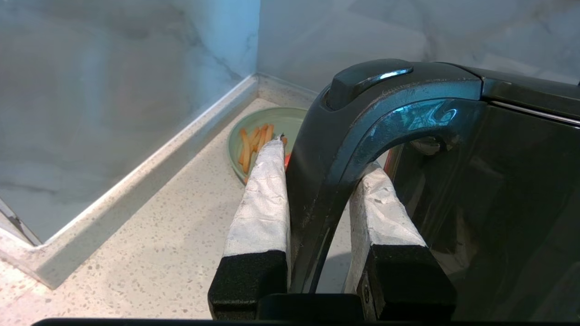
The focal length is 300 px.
in the picture how much farther away the green plate located at [280, 121] is than the point at [435, 51]
In cm, please. Format: JSON
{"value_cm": 10.6}
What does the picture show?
A gripper with silvery-wrapped fingers is around the handle of a dark appliance on a counter, with a green plate of food behind it.
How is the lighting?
Bright, with bluish reflections
i need the depth for the point at [21, 232]
In cm, please. Format: JSON
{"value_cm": 25.0}
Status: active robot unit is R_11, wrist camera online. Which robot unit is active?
The active robot unit is R_11.
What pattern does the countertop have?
Small speckles
